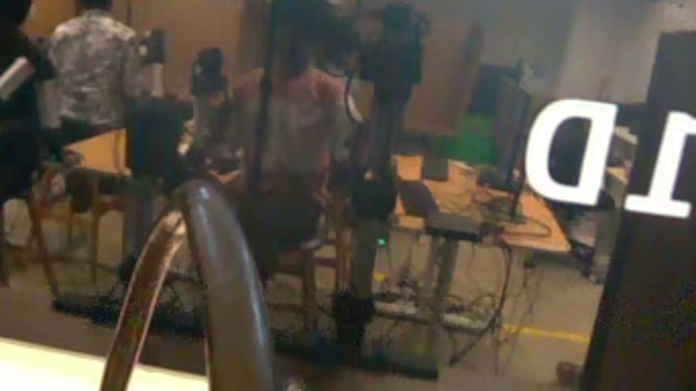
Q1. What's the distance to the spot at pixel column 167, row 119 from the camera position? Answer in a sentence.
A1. It's 57.8 cm away.

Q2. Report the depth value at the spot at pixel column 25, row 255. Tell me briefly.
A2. Somewhere near 62.2 cm.

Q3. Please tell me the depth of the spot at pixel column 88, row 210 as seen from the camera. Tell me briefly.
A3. Estimated at 60.5 cm.

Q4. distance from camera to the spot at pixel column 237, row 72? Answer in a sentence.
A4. The spot at pixel column 237, row 72 sits about 56.5 cm away.

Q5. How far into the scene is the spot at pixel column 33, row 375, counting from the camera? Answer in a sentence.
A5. It's about 60.5 cm away.

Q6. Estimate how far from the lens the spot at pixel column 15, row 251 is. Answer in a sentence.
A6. The spot at pixel column 15, row 251 sits about 62.1 cm away.

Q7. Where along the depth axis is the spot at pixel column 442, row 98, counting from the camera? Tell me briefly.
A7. 56.1 cm, roughly.

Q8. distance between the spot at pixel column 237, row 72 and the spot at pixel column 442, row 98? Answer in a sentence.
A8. It comes to 17.6 cm.

